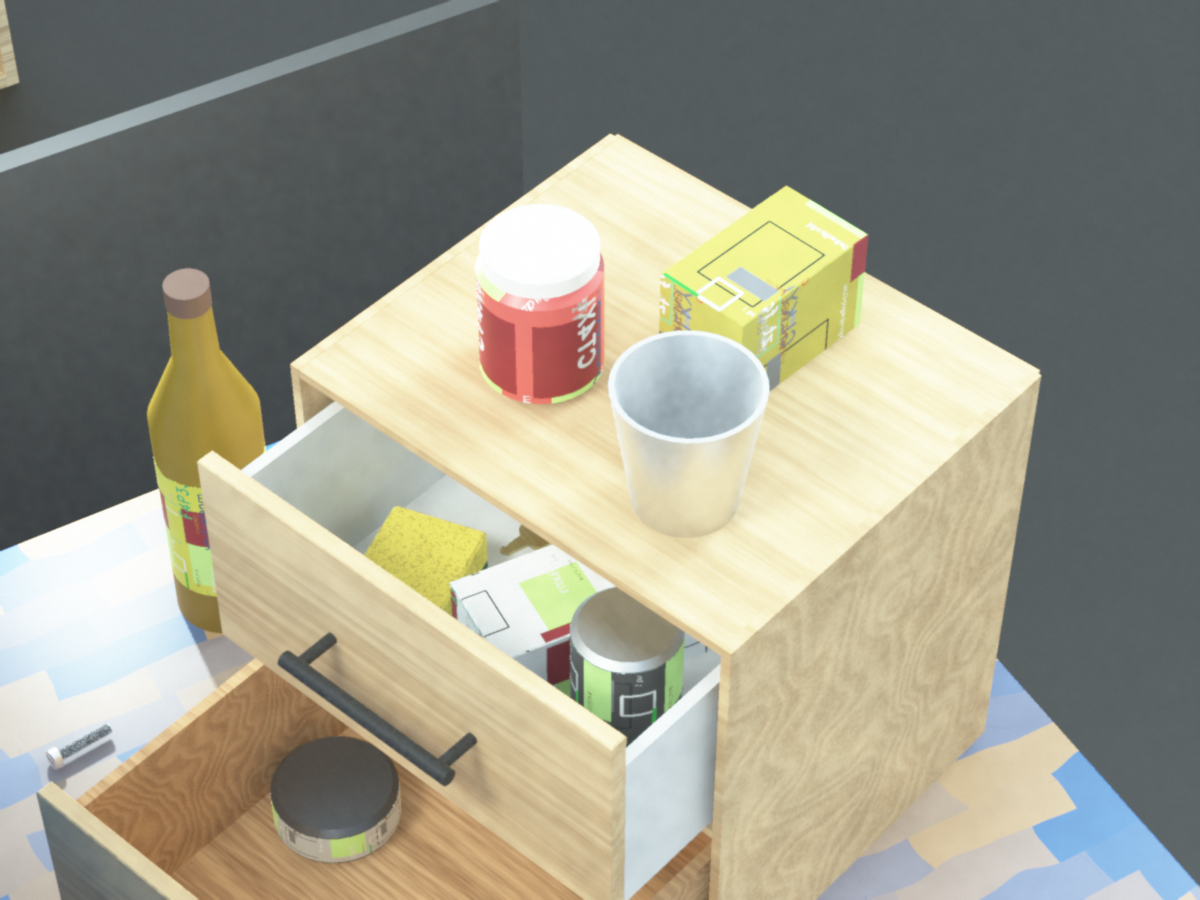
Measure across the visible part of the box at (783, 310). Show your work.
Physical span ≈ 9.6 cm
Endpoints: (723, 230), (816, 355)
Apparent span = √((816 − 723)² + (355 − 230)²) = 156 px
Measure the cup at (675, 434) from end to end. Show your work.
Physical span ≈ 11.5 cm
Endpoints: (650, 527), (703, 332)
Apparent span = √((703 − 650)² + (527 − 332)²) = 202 px
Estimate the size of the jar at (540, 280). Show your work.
Physical span ≈ 11.7 cm
Endpoints: (540, 205), (540, 403)
Apparent span = 403 − 205 = 198 px
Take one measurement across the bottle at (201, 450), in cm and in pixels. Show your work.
Physical span ≈ 7.4 cm
Endpoints: (154, 456), (264, 443)
Apparent span = √((264 − 154)² + (456 − 443)²) = 111 px
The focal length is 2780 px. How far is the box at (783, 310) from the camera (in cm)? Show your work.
Distance from the camera = focal length × physical span / apparent span = 2780 × 9.6 / 156 = 171.1 cm
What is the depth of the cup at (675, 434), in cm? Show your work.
Distance from the camera = focal length × physical span / apparent span = 2780 × 11.5 / 202 = 158.3 cm
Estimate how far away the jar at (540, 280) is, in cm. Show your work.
Distance from the camera = focal length × physical span / apparent span = 2780 × 11.7 / 198 = 164.3 cm
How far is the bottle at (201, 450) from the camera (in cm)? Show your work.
Distance from the camera = focal length × physical span / apparent span = 2780 × 7.4 / 111 = 185.3 cm
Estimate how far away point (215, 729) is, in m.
1.781
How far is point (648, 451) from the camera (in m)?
1.528
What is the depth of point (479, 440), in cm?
163.9
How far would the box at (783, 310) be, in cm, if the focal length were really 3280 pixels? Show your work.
Distance from the camera = focal length × physical span / apparent span = 3280 × 9.6 / 156 = 201.8 cm
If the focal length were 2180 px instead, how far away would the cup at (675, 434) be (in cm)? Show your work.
Distance from the camera = focal length × physical span / apparent span = 2180 × 11.5 / 202 = 124.1 cm
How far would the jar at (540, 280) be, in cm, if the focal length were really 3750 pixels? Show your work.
Distance from the camera = focal length × physical span / apparent span = 3750 × 11.7 / 198 = 221.6 cm
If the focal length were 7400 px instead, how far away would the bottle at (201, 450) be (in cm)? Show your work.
Distance from the camera = focal length × physical span / apparent span = 7400 × 7.4 / 111 = 493.3 cm
